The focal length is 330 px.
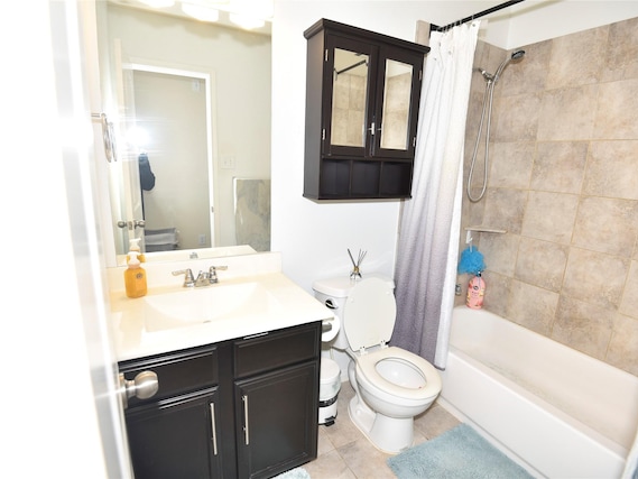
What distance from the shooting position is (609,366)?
6.01 feet

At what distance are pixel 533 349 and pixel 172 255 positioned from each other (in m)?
2.22

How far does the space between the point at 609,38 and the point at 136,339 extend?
8.59 feet

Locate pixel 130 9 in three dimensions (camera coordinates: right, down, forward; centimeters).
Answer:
(-75, -92, 134)

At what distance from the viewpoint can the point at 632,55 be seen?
168cm

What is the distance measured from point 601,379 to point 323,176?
1.90 metres

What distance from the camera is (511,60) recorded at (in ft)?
7.02

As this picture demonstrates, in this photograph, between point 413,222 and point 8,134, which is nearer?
point 8,134

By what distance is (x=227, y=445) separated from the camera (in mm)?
1323

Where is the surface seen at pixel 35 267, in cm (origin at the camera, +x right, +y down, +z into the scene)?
(-20, 2, 24)

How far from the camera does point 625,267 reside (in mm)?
1757

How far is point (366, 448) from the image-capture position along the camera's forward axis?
173cm

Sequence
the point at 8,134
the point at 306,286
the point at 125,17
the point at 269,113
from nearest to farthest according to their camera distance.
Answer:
the point at 8,134 < the point at 125,17 < the point at 269,113 < the point at 306,286

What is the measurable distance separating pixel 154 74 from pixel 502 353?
2.59 meters

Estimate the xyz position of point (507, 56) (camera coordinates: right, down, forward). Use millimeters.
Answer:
(1252, -1215, 2225)

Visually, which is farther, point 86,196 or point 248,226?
point 248,226

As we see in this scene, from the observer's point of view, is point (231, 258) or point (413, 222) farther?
point (413, 222)

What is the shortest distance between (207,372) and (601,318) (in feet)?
6.80

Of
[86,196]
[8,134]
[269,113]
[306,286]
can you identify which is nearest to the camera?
[8,134]

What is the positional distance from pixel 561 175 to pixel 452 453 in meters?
1.68

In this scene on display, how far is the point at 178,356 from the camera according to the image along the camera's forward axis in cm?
114

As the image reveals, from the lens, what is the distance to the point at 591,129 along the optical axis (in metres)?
1.85

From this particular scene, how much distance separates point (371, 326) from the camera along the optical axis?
1931mm
